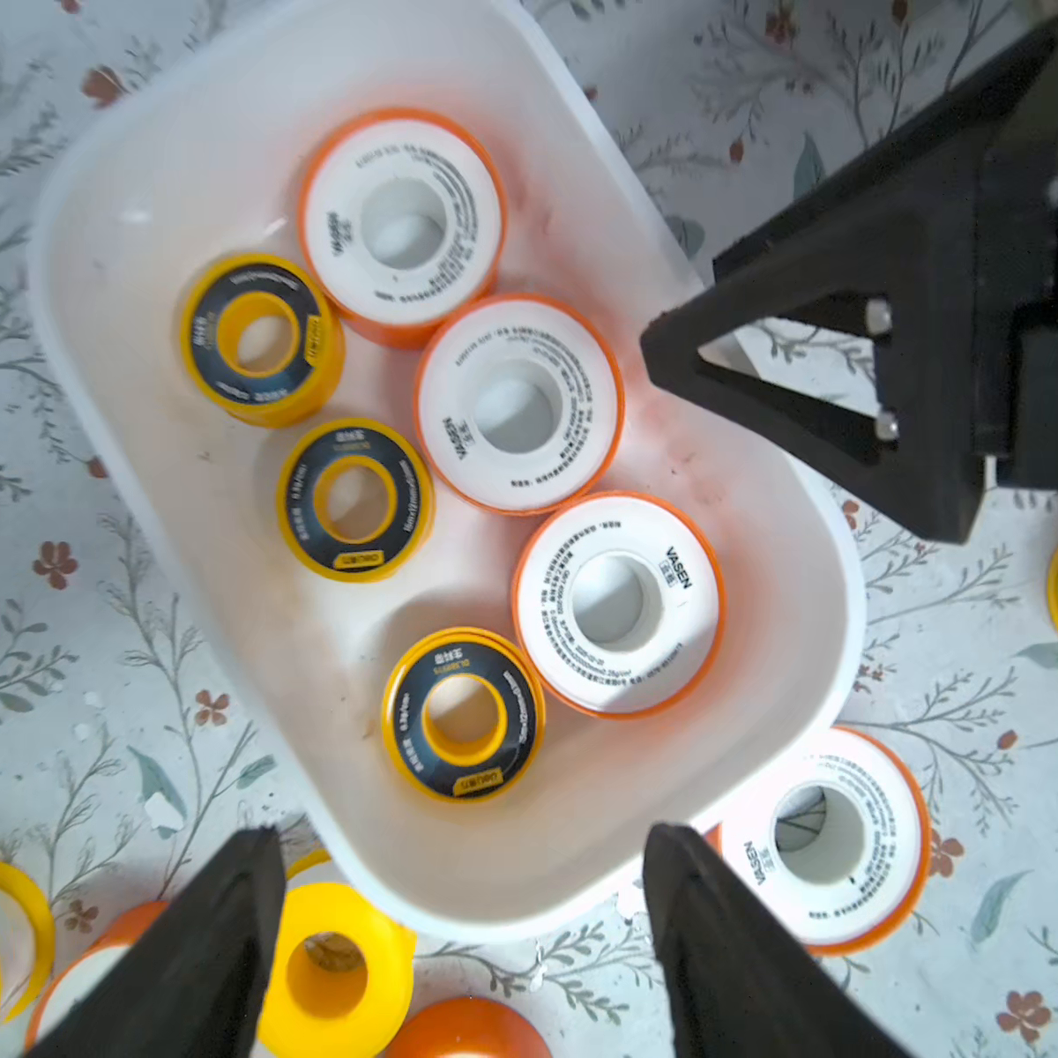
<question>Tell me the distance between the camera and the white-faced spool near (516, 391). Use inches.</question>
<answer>8.3</answer>
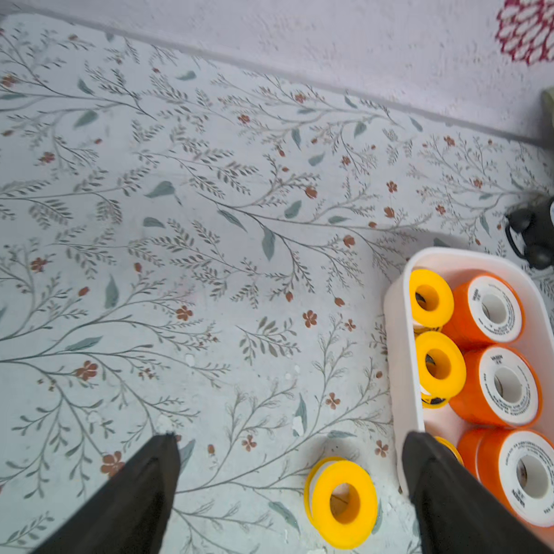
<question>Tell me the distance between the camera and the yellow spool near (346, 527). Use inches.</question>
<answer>9.8</answer>
